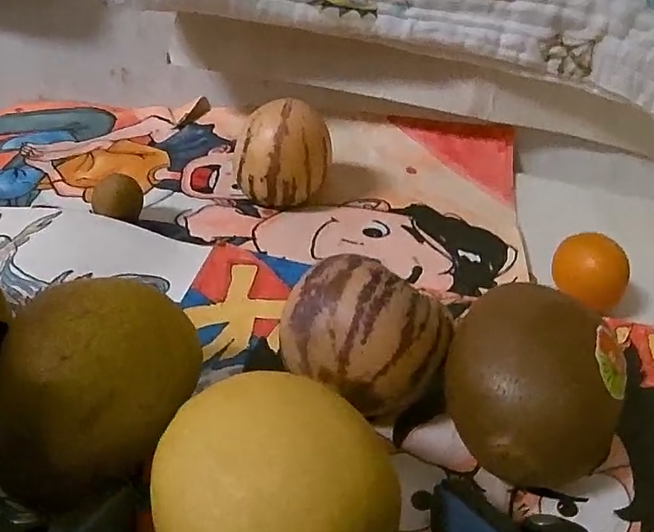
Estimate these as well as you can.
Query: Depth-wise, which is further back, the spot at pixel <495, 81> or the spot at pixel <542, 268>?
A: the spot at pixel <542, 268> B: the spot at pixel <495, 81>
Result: B
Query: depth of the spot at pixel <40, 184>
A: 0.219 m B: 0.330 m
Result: B
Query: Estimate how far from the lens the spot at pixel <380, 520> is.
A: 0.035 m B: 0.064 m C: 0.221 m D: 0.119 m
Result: D
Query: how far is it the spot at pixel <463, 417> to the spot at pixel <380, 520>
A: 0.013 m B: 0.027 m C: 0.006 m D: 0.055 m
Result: D
